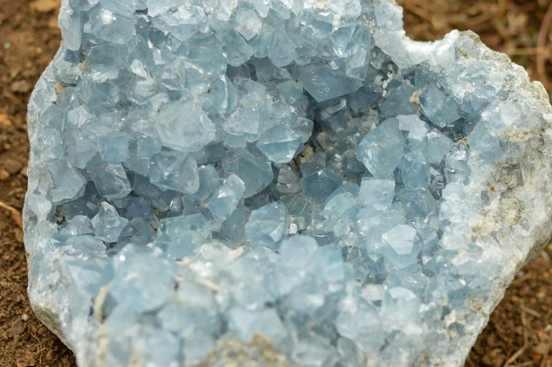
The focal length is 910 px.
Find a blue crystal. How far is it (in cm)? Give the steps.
Position in the image: (382, 148)
Edge pixels: (372, 173), (395, 119)
Size in the image = √((395 - 372)² + (173 - 119)²) = 59 px
True size ≈ 2.1 cm
Depth = focal length · true size / size in the image = 910 · 2.1 / 59 = 32.4 cm
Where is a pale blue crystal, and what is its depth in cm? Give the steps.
Position in the image: (143, 281)
Edge pixels: (109, 285), (174, 278)
Size in the image = √((174 - 109)² + (285 - 278)²) = 65 px
True size ≈ 1.9 cm
Depth = focal length · true size / size in the image = 910 · 1.9 / 65 = 26.6 cm
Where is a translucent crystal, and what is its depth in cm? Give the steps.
Position in the image: (267, 225)
Edge pixels: (251, 243), (285, 205)
Size in the image = √((285 - 251)² + (243 - 205)²) = 51 px
True size ≈ 1.7 cm
Depth = focal length · true size / size in the image = 910 · 1.7 / 51 = 30.3 cm
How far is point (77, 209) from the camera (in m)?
0.319
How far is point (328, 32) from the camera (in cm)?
31.3
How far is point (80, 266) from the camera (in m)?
0.278
